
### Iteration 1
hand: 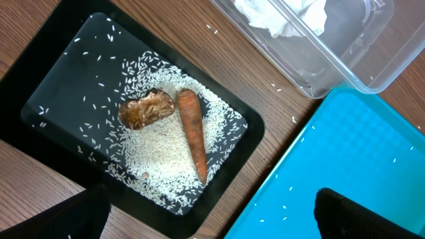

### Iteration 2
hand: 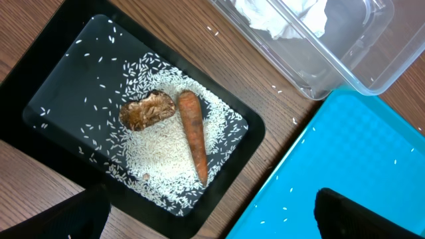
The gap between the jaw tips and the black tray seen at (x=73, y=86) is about 0.254 m.
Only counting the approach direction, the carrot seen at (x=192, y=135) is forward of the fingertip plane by 0.161 m.
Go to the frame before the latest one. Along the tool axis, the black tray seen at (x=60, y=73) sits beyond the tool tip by 0.188 m.
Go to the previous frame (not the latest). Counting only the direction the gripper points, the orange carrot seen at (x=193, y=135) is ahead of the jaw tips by 0.161 m.
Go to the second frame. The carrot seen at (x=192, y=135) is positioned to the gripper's left.
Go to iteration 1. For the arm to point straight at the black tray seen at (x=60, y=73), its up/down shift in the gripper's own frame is 0.008 m up.
